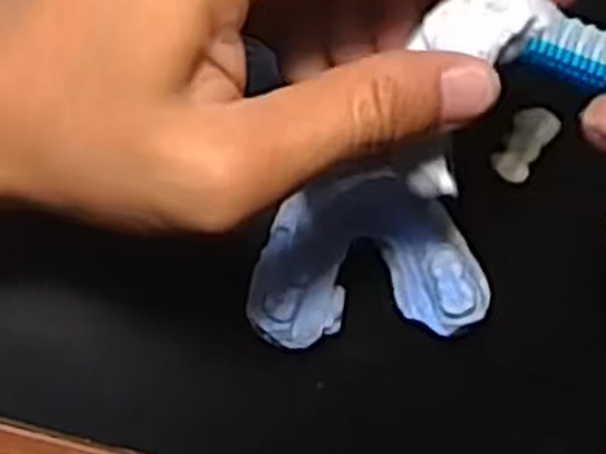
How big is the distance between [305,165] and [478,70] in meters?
0.043

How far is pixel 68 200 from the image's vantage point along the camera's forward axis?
20.3 centimetres

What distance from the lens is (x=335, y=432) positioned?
0.306 metres

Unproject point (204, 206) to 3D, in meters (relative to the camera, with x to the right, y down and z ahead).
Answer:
(-0.020, -0.004, 0.196)

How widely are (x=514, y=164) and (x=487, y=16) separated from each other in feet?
0.331

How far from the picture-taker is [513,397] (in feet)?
1.014

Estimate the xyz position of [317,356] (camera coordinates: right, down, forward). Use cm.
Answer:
(0.4, 4.0, 30.3)

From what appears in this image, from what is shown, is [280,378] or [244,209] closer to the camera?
[244,209]

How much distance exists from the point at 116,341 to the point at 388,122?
130 millimetres

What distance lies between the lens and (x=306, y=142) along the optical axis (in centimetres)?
19.9

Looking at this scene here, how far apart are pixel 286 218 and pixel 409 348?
0.054 metres

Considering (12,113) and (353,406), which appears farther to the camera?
(353,406)

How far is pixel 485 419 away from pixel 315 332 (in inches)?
2.31

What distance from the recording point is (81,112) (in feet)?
0.627

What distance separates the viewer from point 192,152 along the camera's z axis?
0.193 metres

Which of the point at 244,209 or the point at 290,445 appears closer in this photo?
the point at 244,209

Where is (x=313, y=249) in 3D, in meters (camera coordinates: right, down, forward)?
(0.002, 0.007, 0.285)

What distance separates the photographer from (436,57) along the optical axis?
0.212m

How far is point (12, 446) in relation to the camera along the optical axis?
28.3cm

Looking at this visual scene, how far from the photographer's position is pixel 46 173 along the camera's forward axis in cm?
19.8

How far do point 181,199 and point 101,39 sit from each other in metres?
0.036
